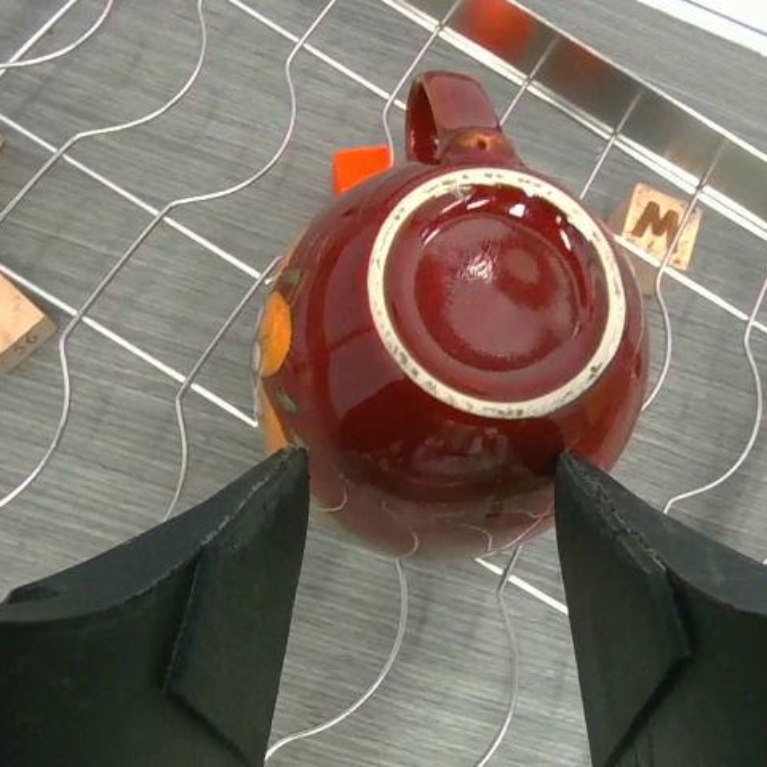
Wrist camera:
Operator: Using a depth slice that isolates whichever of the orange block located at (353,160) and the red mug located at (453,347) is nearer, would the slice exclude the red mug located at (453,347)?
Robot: no
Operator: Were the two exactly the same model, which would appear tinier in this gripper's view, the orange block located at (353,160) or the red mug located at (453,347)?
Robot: the orange block
